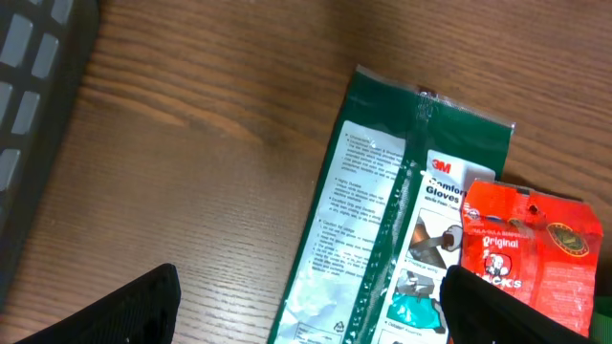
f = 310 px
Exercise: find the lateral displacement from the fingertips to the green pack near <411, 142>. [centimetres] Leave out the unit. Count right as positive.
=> +8.4
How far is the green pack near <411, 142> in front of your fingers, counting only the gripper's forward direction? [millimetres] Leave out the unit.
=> 159
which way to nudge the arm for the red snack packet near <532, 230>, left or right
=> right
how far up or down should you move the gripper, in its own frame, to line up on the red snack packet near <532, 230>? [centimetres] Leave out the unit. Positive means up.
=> -6.7
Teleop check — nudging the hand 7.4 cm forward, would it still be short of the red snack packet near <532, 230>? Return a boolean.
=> True
